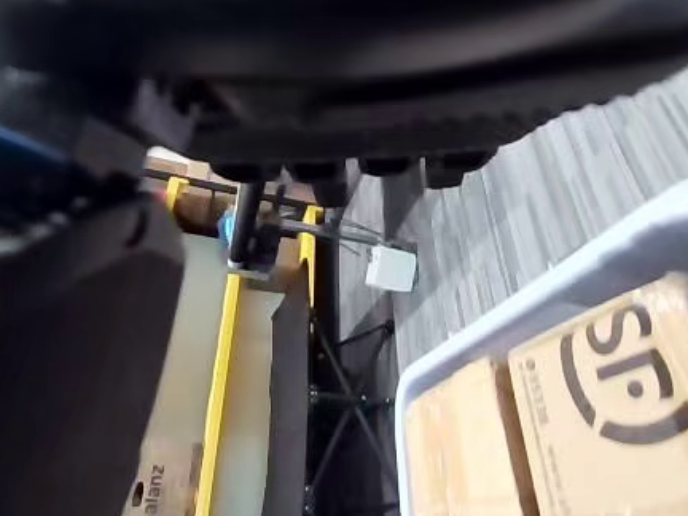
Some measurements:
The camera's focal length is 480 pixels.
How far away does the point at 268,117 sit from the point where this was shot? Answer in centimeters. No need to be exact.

6 centimeters.

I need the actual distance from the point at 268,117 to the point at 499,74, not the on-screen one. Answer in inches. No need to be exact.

1 inch.

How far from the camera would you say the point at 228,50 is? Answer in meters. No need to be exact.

0.05 meters.

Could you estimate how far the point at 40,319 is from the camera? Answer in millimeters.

46 millimeters.

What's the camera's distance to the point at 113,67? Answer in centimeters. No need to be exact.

5 centimeters.

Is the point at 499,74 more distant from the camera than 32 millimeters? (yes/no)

Yes.

